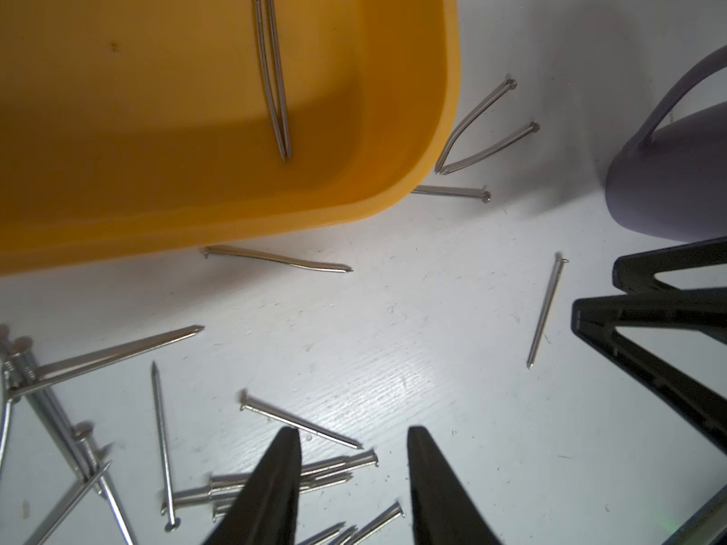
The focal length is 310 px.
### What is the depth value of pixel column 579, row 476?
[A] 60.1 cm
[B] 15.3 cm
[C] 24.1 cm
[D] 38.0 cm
[C] 24.1 cm

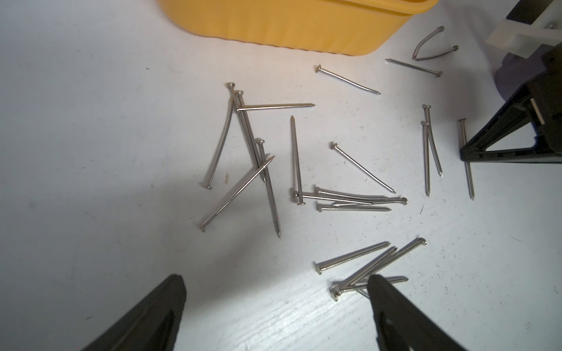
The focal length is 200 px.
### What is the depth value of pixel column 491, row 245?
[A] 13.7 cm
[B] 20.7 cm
[B] 20.7 cm

